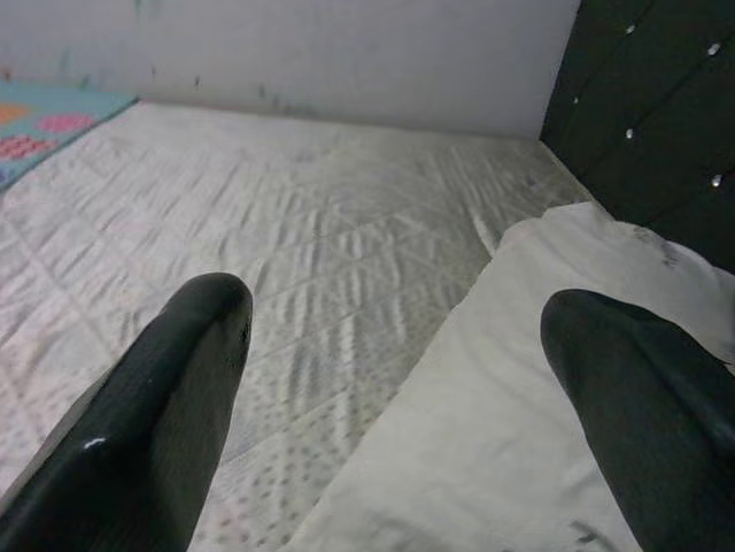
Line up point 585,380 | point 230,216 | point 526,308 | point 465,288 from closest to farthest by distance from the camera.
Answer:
1. point 585,380
2. point 526,308
3. point 465,288
4. point 230,216

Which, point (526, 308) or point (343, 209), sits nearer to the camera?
point (526, 308)

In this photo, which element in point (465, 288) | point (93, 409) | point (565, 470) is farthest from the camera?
point (465, 288)

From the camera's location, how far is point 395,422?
0.399 metres

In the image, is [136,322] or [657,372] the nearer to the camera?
[657,372]

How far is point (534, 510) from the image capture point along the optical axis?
1.072 ft

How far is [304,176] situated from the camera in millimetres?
1003

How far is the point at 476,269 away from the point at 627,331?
2.365ft

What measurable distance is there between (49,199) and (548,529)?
899mm

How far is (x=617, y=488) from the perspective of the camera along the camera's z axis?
8.0cm

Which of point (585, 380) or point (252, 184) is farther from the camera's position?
point (252, 184)

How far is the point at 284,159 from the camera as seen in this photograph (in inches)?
42.01

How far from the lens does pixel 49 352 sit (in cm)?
54.2

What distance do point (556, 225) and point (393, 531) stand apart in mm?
458

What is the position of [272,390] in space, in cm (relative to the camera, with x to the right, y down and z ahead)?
(-11.3, 12.9, 53.0)

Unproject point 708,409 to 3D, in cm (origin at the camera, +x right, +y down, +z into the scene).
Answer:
(4.3, 1.7, 6.0)

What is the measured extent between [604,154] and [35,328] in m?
1.084

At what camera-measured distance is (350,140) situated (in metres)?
1.212

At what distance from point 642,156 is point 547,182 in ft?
0.742

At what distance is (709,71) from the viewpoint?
0.773 m

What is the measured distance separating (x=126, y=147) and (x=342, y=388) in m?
0.808

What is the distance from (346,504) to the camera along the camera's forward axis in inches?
14.97

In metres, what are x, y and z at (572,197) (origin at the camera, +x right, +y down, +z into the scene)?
(0.448, -0.176, 1.060)
